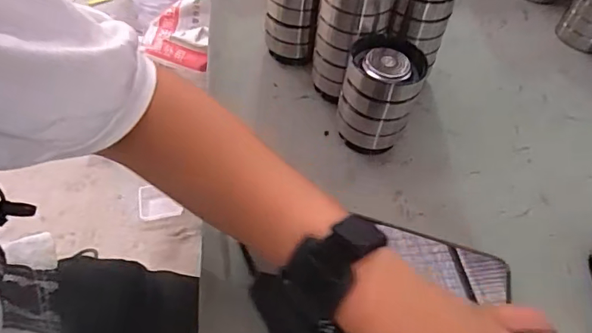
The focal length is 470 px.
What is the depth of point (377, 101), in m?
0.392
